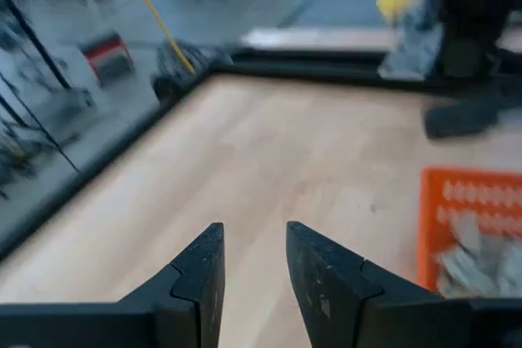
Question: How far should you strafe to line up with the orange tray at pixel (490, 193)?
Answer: Just about 17.7 centimetres to the right.

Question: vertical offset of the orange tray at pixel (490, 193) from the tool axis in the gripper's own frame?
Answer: Shift 3.0 centimetres down.

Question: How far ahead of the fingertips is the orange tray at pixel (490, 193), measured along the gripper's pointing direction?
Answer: About 10.5 centimetres along the axis.

